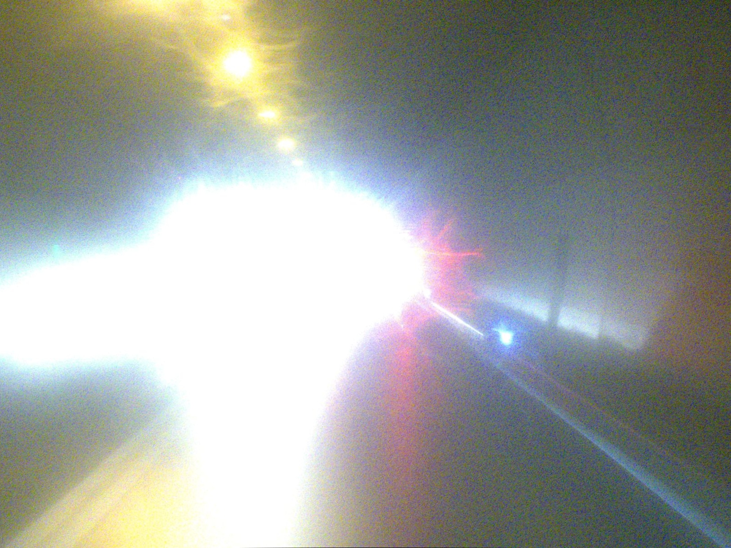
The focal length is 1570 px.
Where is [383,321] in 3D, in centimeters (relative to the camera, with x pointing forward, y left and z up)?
(2755, -32, -84)

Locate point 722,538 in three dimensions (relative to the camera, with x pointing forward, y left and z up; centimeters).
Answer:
(826, -188, -139)

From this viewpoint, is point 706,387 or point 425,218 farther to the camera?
point 425,218

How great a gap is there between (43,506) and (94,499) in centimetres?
89

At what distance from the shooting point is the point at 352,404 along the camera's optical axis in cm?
2735

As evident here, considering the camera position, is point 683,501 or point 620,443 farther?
point 620,443

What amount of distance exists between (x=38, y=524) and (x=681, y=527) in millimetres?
3478

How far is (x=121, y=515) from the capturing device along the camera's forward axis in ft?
29.3

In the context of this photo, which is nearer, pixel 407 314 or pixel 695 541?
pixel 695 541

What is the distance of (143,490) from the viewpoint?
9.86 m

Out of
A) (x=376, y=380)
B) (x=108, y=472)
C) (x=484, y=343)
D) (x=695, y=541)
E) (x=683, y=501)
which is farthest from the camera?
(x=376, y=380)

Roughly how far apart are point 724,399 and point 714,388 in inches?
47.8

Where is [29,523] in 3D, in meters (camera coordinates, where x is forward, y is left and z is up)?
(8.34, 1.79, -1.32)

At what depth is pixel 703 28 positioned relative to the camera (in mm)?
15685

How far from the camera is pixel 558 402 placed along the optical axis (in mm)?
15551

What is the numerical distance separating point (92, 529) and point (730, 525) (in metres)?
3.49

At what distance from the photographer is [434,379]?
27499mm

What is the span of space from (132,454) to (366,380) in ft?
52.4

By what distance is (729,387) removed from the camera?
48.5 feet

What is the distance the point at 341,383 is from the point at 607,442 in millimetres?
15226

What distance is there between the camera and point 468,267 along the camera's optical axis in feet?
90.3

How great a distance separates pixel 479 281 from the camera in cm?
2745

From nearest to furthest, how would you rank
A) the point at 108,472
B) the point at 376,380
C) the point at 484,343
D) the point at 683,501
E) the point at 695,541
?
1. the point at 695,541
2. the point at 683,501
3. the point at 108,472
4. the point at 484,343
5. the point at 376,380
